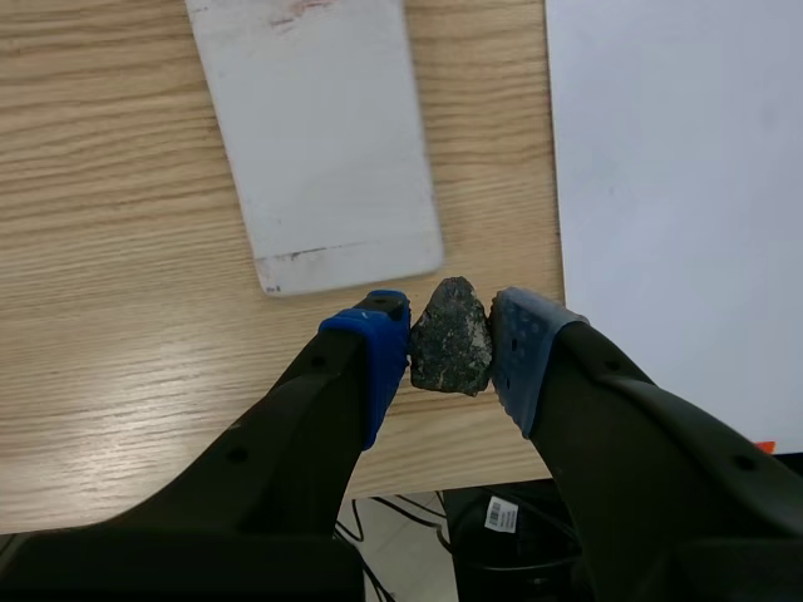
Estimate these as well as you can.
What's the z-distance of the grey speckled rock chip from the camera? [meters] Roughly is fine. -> Around 0.13 meters.
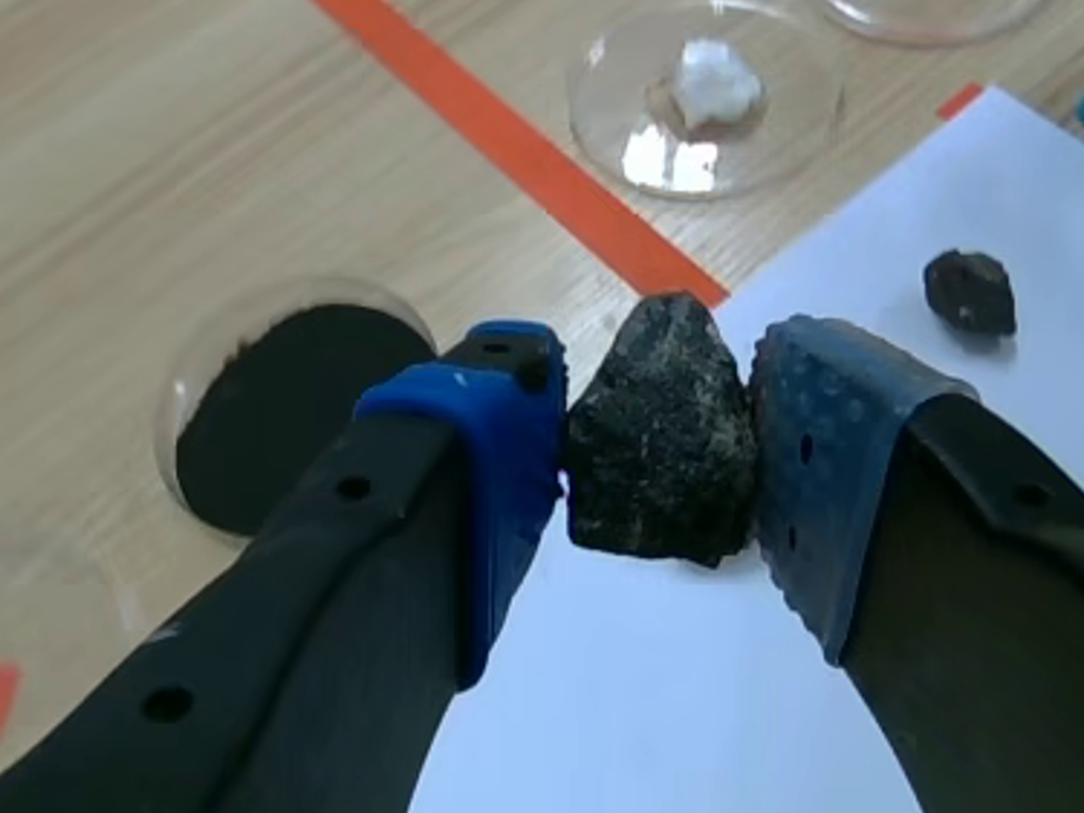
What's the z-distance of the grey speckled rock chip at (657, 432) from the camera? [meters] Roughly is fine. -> Around 0.13 meters.
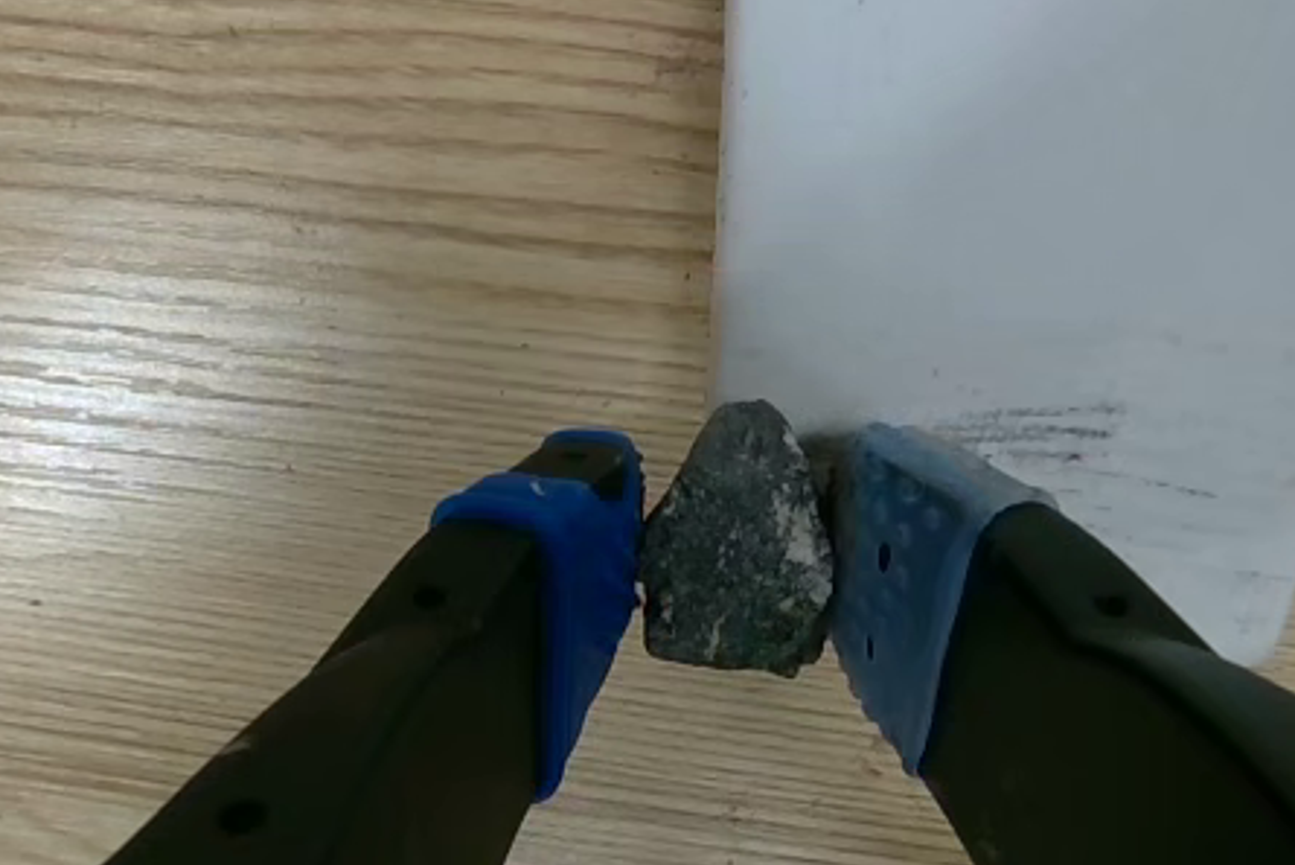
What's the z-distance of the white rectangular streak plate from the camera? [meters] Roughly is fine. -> Around 0.10 meters.
